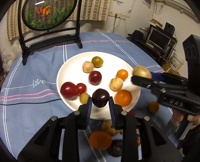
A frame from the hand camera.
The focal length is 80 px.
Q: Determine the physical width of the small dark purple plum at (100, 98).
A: 2.5 cm
